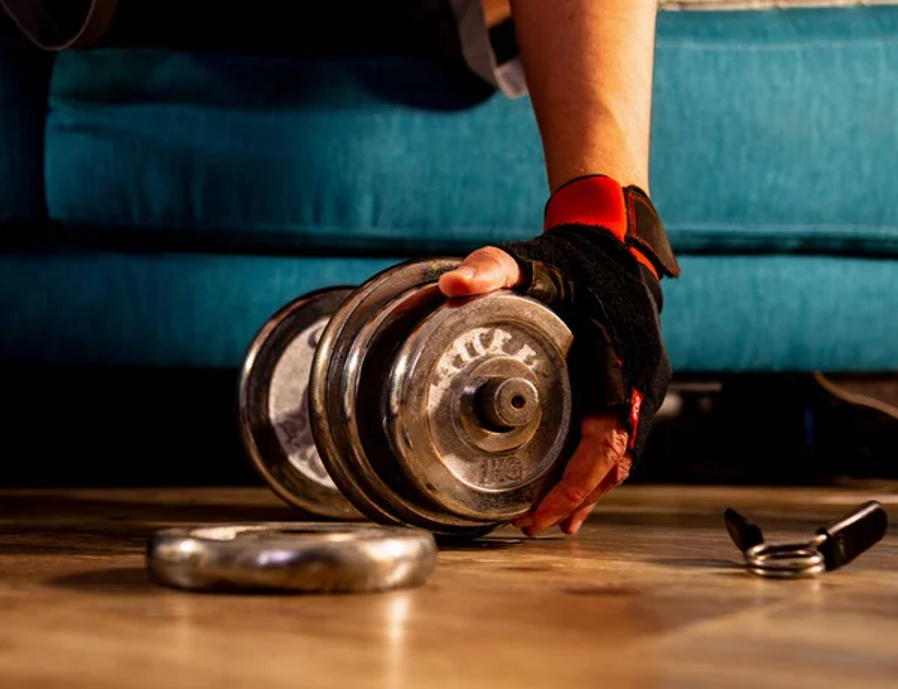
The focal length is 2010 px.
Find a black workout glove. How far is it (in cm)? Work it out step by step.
Pixel: (606, 295)
Edges: (579, 178), (636, 460)
Size in the image = sqrt((636 - 579)^2 + (460 - 178)^2) = 288 px
Actual size: about 16.6 cm
Distance = focal length * actual size / size in the image = 2010 * 16.6 / 288 = 115.9 cm
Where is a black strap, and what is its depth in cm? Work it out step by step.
Pixel: (648, 232)
Edges: (627, 187), (669, 276)
Size in the image = sqrt((669 - 627)^2 + (276 - 187)^2) = 98 px
Actual size: about 6.1 cm
Distance = focal length * actual size / size in the image = 2010 * 6.1 / 98 = 125.1 cm
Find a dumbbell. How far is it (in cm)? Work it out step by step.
Pixel: (410, 402)
Edges: (240, 396), (569, 408)
Size in the image = sqrt((569 - 240)^2 + (408 - 396)^2) = 329 px
Actual size: about 18.8 cm
Distance = focal length * actual size / size in the image = 2010 * 18.8 / 329 = 114.9 cm
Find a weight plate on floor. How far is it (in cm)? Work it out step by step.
Pixel: (291, 556)
Edges: (147, 559), (434, 556)
Size in the image = sqrt((434 - 147)^2 + (559 - 556)^2) = 287 px
Actual size: about 13.9 cm
Distance = focal length * actual size / size in the image = 2010 * 13.9 / 287 = 97.3 cm
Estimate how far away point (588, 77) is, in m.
1.314
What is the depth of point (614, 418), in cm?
114.6
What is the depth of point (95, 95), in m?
1.573
